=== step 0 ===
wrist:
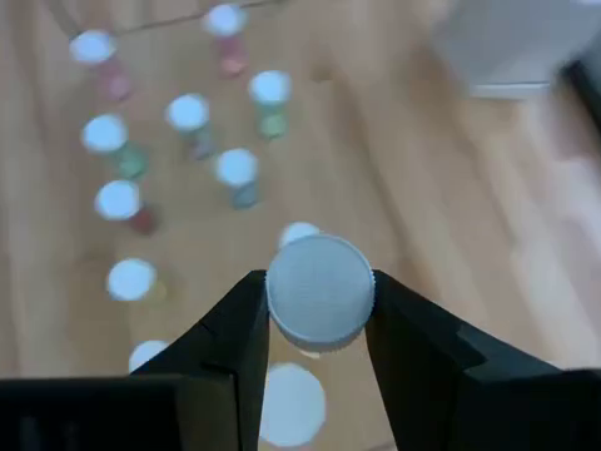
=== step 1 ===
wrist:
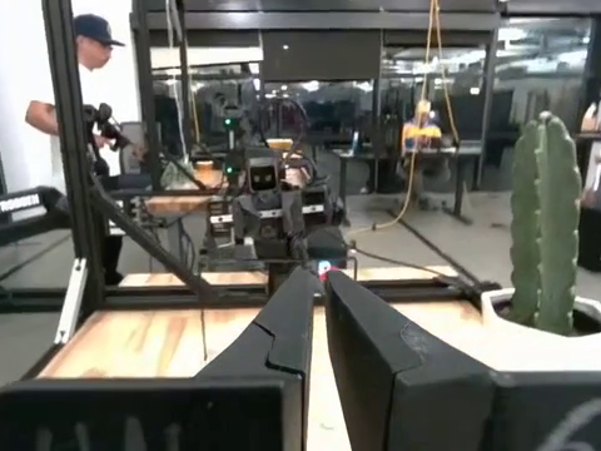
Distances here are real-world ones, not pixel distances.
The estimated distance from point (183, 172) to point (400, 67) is 128.4 in.
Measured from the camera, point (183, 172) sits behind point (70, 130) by 45.9 in.
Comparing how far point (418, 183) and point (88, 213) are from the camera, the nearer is point (88, 213).
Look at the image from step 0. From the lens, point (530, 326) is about 14.3 in away.
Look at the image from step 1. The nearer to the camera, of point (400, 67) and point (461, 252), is point (461, 252).
